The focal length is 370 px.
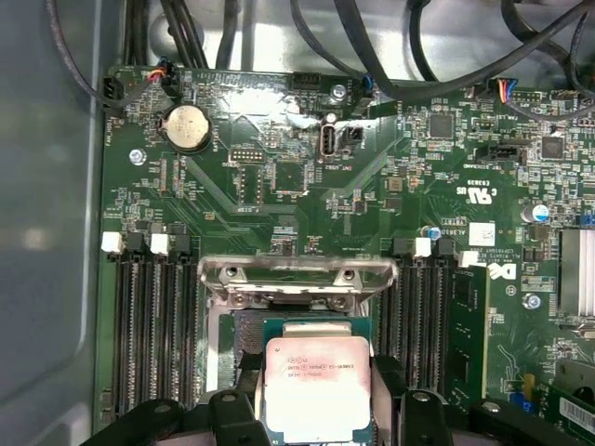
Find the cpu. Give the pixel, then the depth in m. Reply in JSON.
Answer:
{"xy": [316, 385], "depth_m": 0.149}

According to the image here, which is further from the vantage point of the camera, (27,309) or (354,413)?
(354,413)

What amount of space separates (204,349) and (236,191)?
77mm

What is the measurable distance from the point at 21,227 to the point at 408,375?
173mm

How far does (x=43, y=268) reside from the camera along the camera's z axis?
0.138m

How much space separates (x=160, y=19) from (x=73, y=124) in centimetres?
7.8

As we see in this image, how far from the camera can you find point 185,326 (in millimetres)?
174

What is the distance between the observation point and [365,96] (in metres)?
0.169

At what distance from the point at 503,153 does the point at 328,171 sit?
0.275 ft

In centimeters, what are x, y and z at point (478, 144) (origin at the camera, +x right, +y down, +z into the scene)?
(9.1, -4.2, 18.4)

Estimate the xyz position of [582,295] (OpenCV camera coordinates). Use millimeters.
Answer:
(137, 32, 174)

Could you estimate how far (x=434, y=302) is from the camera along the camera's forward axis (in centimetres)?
17.7

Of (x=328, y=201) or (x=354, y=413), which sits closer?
(x=354, y=413)

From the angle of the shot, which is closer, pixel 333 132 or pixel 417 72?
pixel 333 132

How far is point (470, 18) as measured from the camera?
7.81 inches

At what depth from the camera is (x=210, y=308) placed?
0.175 meters

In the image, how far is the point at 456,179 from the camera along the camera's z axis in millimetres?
183

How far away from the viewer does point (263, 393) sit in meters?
0.144
